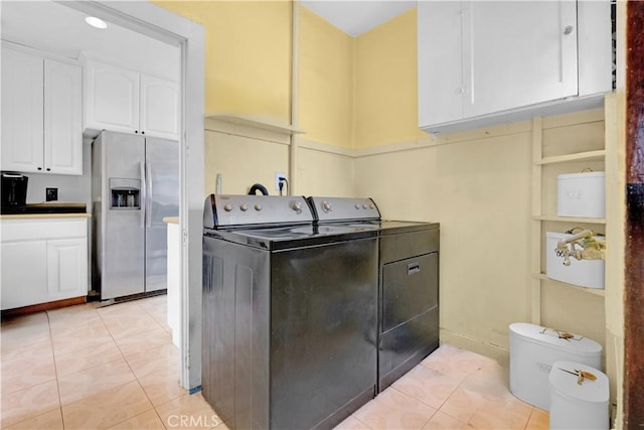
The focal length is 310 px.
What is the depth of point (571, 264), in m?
1.59
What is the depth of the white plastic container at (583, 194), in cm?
156.7
